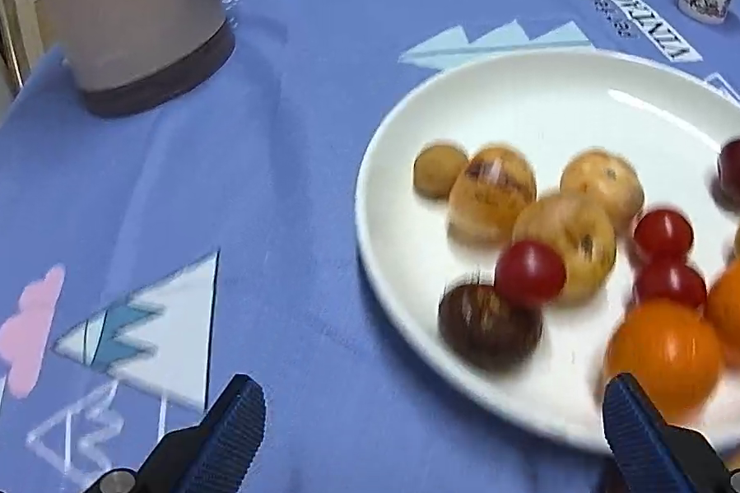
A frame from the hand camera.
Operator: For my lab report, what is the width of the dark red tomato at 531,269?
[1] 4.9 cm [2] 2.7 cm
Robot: [2]
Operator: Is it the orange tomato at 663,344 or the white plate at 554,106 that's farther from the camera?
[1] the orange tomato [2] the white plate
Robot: [2]
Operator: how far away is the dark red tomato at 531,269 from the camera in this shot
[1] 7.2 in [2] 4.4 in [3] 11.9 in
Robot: [1]
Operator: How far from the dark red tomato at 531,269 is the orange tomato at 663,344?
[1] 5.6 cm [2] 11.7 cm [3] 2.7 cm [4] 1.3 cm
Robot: [1]
